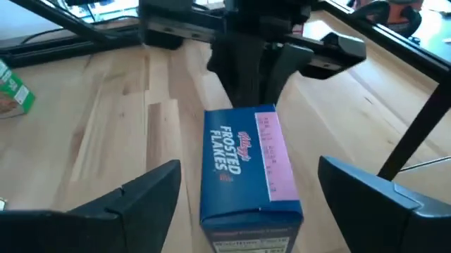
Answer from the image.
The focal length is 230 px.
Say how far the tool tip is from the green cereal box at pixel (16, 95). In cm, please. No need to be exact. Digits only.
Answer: 41
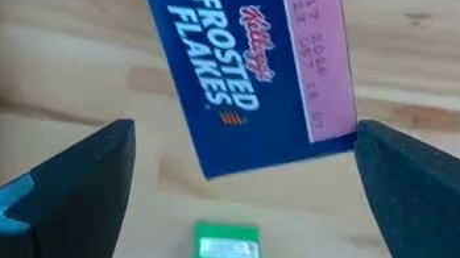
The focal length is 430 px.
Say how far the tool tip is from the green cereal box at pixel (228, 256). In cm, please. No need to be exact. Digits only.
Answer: 17
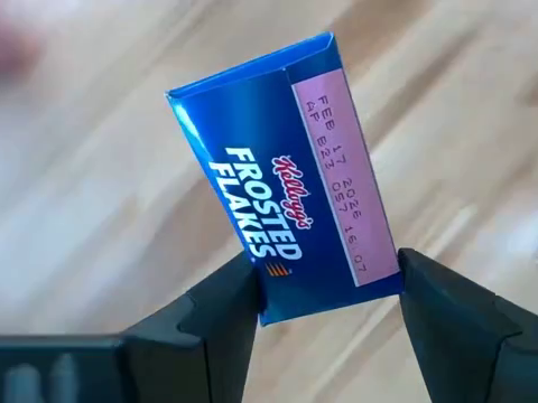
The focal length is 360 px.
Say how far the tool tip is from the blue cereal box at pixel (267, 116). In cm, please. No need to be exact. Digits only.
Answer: 5
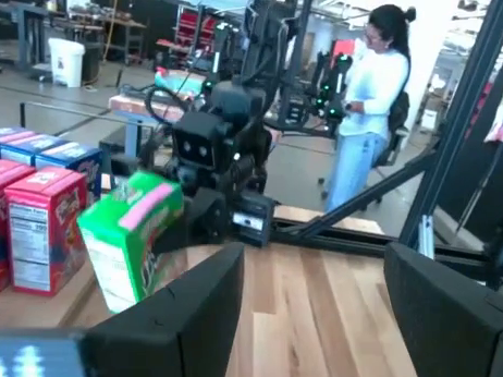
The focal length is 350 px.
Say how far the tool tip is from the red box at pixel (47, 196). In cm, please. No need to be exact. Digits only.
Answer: 33
